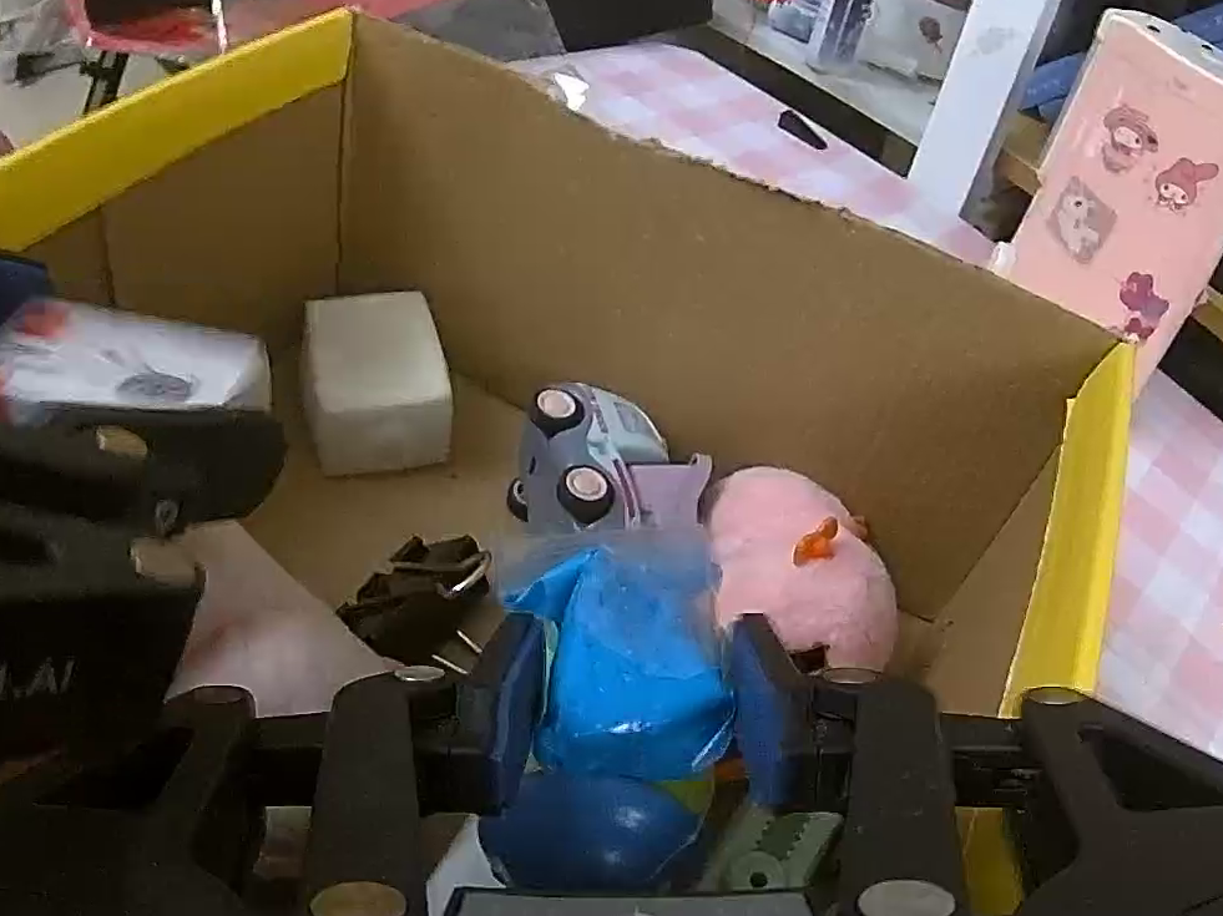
Operator: For an arm entering from the left edge of the camera's view, which of the white block near <375, 369> or the toy car is first in line?
Robot: the white block
Operator: Asked which side of the white block near <375, 369> the pink plush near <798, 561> is on, which answer would be a lie, right or left?
Robot: left
Operator: Coming at the pink plush from the side opposite the toy car: is that the right or left in the camera image?
Robot: right
